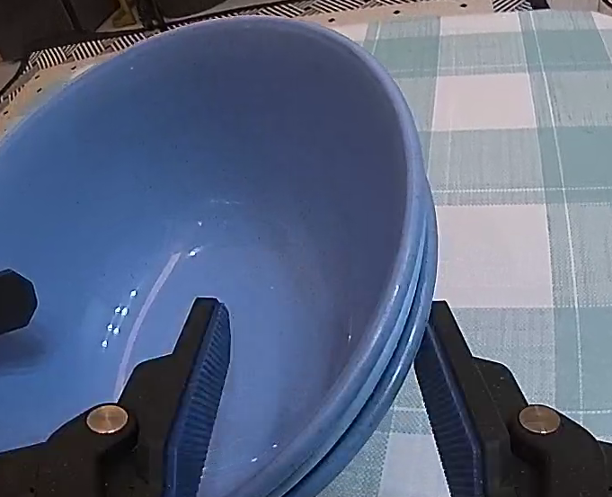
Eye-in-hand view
**Question:** Is the spot at (579, 1) nearer than 70 cm to the camera or not? Write 1 for yes and 0 for no.
**Answer:** 0

**Question:** How far into the scene is the spot at (303, 231), counting from the camera? Measure in cm.
**Answer:** 19.4 cm.

**Question:** The spot at (303, 231) and the spot at (330, 187): distance? Measure in cm.
**Answer:** 2.3 cm.

